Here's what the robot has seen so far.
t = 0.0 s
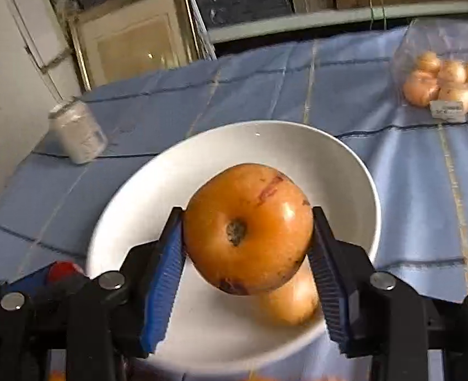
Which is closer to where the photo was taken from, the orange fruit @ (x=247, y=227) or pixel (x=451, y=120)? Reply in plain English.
The orange fruit @ (x=247, y=227) is closer.
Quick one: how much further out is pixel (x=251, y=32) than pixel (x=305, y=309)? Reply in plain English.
About 105.1 centimetres.
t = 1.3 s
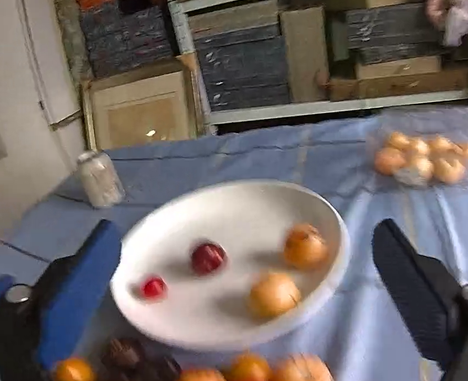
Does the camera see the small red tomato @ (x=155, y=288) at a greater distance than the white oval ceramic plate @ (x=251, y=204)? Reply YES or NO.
NO
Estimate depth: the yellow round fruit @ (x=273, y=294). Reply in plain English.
28.1 centimetres, roughly.
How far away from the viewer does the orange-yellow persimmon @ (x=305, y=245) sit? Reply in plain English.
33.2 centimetres from the camera.
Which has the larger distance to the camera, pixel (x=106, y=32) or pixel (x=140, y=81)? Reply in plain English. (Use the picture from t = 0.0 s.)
Pixel (x=106, y=32) is more distant.
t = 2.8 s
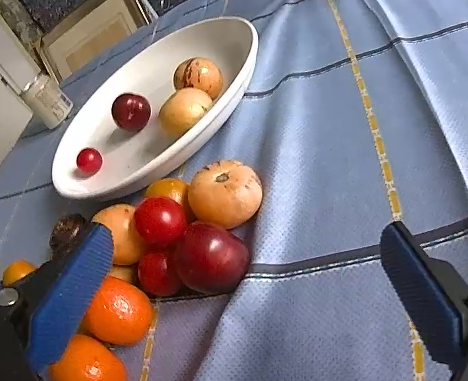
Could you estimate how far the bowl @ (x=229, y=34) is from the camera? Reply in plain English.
Somewhere near 33.5 centimetres.
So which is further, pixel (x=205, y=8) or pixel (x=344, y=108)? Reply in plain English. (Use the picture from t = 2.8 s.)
Pixel (x=205, y=8) is further.
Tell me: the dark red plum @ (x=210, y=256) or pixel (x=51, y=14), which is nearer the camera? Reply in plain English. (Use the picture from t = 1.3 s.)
Should be the dark red plum @ (x=210, y=256).
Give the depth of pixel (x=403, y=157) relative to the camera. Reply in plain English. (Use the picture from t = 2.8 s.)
Roughly 17.6 centimetres.
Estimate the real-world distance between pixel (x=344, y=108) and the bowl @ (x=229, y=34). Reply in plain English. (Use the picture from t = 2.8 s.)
I'd say 17.7 centimetres.
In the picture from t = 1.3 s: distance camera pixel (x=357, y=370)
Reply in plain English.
Around 23.3 centimetres.
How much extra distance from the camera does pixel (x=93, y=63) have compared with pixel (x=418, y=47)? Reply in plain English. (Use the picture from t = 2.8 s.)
I'd say 45.7 centimetres.
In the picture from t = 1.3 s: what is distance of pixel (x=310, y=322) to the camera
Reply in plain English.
Roughly 29.0 centimetres from the viewpoint.
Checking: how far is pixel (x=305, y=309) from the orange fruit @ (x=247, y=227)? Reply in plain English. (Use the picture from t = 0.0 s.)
12.3 centimetres or so.
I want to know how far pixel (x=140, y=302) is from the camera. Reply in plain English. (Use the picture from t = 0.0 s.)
It's 8.0 centimetres away.
